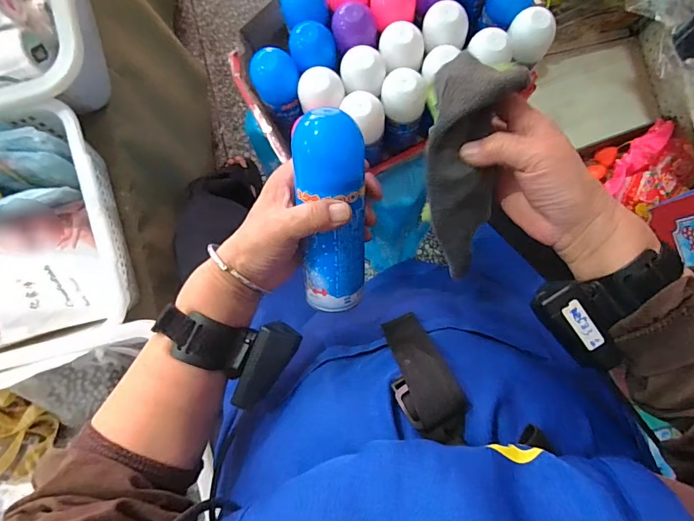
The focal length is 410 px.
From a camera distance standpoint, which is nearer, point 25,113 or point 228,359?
point 228,359

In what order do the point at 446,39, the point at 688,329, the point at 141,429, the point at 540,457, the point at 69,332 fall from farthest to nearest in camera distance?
the point at 69,332, the point at 446,39, the point at 141,429, the point at 688,329, the point at 540,457

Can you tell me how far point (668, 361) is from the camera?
247mm

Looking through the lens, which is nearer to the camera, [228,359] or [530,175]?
[530,175]

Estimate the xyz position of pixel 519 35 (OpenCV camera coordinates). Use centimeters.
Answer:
(19.4, -25.3, 44.4)

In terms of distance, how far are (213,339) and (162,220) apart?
411 mm

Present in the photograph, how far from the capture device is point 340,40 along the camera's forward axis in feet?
1.55

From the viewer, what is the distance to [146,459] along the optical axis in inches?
11.63

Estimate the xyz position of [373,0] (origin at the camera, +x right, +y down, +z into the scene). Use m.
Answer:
(0.032, -0.295, 0.467)

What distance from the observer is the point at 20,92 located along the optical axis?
19.71 inches

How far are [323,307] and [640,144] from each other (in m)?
0.82

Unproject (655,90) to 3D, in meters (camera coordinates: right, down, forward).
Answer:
(0.746, -0.411, 0.922)

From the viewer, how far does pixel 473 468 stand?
181mm

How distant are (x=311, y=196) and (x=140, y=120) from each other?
53.6 centimetres

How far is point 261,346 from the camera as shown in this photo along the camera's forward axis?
0.33 meters

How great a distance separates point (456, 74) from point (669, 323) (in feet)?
0.71

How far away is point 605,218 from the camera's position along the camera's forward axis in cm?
26.5

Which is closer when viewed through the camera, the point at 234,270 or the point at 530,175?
the point at 530,175

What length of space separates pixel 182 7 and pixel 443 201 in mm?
1166

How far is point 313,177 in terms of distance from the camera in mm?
291

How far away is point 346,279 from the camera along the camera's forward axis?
1.095 ft

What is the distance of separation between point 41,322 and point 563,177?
558 mm

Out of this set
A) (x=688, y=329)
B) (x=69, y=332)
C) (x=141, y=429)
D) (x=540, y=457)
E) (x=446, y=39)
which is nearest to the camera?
(x=540, y=457)
